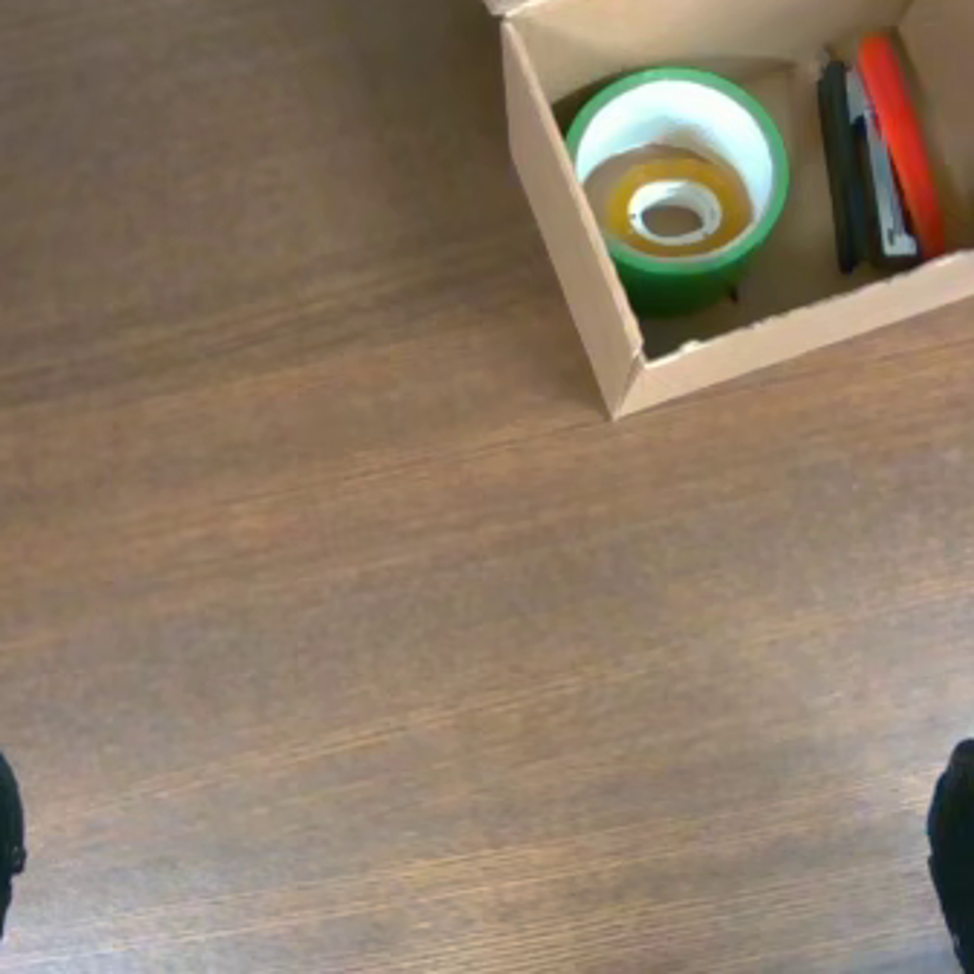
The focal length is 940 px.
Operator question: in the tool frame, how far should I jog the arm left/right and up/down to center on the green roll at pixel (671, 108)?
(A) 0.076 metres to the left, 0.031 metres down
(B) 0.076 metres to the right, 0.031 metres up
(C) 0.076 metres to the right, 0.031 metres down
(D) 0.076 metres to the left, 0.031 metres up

B

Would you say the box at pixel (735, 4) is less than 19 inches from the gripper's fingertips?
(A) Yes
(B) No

A

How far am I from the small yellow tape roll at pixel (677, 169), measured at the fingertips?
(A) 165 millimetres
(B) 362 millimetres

B

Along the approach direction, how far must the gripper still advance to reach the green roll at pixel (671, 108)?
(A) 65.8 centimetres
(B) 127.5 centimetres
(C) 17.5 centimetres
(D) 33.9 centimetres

D

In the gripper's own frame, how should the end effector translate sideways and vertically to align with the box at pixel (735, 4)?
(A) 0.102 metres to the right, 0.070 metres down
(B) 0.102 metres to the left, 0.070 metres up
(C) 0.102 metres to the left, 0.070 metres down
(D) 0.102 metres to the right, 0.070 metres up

D

